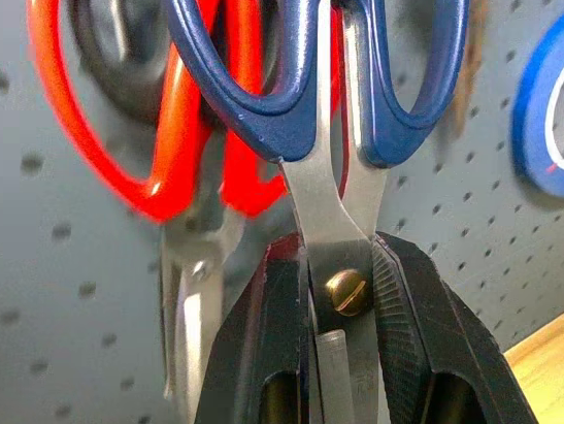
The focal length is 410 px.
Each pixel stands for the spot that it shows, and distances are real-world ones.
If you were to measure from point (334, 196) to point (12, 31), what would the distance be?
96 mm

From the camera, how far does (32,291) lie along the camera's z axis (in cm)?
13.8

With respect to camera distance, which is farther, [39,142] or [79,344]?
[79,344]

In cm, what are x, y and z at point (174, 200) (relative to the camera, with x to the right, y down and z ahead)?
(-3.4, -0.3, 12.9)

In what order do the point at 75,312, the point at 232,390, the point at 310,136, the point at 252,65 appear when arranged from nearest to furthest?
the point at 232,390
the point at 310,136
the point at 252,65
the point at 75,312

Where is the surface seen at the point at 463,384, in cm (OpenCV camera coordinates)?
(2.7, 2.6, 5.9)

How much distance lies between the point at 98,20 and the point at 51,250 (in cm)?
7.4

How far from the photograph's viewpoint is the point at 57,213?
132 mm

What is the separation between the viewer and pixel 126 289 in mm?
151

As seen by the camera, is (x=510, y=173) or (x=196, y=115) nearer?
(x=196, y=115)

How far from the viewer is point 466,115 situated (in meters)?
0.198

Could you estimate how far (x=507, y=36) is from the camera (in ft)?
0.629

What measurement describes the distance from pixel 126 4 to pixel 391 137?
86 mm

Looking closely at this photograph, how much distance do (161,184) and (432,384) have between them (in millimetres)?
94

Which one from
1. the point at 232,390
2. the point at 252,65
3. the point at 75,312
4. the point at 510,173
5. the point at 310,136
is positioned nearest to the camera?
the point at 232,390

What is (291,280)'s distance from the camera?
7.8cm

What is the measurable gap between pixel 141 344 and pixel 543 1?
24.6 centimetres

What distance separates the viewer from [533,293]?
294mm

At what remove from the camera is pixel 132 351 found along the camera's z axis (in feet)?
0.533

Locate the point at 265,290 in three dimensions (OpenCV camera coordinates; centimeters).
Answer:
(-0.3, 1.5, 7.7)

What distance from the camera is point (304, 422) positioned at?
63 millimetres

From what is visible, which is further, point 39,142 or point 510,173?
point 510,173

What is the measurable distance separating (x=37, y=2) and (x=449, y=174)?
184 millimetres
